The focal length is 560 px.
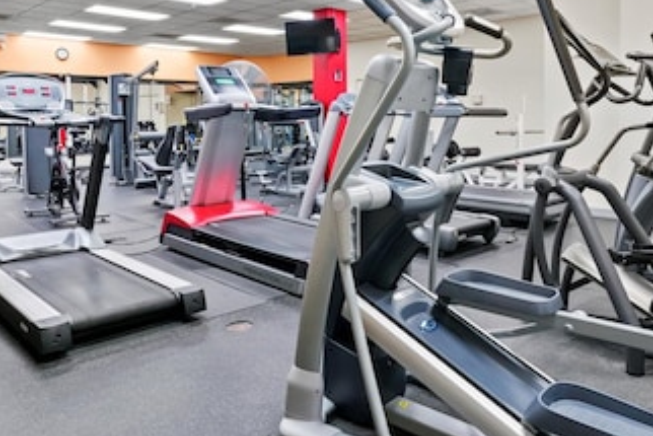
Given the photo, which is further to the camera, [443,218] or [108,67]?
[108,67]

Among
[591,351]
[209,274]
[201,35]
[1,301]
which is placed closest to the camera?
[591,351]

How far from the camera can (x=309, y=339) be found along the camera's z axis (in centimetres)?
173

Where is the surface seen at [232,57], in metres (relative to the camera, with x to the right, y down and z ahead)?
(-2.28, -4.06, 13.95)

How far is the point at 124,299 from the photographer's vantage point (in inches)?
117

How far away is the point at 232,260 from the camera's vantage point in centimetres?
387

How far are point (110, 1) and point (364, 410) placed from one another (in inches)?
319

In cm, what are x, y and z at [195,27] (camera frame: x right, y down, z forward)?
(-235, -354, 1026)

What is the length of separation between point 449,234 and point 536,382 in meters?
2.35

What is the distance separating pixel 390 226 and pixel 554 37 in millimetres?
783

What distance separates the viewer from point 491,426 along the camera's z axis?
55.9 inches

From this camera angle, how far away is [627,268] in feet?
8.50

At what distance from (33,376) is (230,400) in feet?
2.83

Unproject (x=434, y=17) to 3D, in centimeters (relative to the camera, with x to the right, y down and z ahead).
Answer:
(31, -56, 147)

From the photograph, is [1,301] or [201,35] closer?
[1,301]

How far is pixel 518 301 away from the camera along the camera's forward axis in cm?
154

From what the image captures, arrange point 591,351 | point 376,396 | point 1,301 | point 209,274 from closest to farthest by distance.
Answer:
1. point 376,396
2. point 591,351
3. point 1,301
4. point 209,274

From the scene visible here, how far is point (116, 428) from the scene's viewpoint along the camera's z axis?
2.07 m

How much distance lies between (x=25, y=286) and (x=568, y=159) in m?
5.61

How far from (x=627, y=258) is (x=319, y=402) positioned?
152 cm

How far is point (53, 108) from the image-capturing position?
393 centimetres

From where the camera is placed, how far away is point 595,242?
2057 mm

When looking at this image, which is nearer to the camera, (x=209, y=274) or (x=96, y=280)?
(x=96, y=280)
